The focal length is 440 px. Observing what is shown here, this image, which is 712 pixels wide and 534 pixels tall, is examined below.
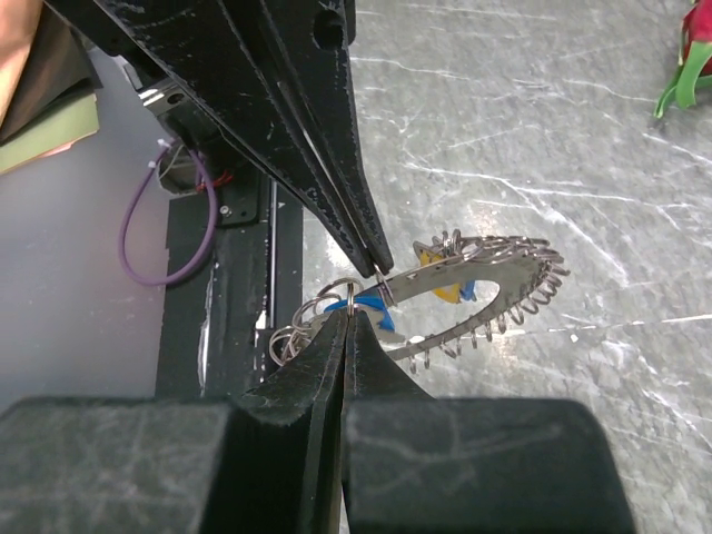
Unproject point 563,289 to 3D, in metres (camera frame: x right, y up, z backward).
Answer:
(0.186, -0.023, -0.406)

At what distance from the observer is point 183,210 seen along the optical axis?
1.690ft

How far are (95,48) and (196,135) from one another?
395 mm

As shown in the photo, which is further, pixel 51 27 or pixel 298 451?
pixel 51 27

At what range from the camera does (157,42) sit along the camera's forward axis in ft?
0.288

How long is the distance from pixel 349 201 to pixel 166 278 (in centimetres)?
41.0

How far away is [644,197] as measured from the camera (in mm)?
422

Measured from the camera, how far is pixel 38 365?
1.578 ft

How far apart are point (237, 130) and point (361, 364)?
0.209ft

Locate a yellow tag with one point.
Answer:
(447, 292)

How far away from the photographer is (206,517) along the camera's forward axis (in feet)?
0.098

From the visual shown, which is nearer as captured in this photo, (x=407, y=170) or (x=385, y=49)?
(x=407, y=170)

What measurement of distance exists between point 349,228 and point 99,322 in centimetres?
46.2

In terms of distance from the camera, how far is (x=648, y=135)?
444 millimetres

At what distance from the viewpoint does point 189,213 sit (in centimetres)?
51.2

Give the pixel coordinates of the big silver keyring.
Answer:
(495, 258)

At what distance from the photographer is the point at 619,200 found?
1.398 feet

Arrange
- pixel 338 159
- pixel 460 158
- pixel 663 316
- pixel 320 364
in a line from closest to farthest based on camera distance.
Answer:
pixel 320 364 < pixel 338 159 < pixel 663 316 < pixel 460 158

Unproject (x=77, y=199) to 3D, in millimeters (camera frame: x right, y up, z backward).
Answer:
(-369, 84, -557)

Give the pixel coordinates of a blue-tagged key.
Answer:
(378,319)
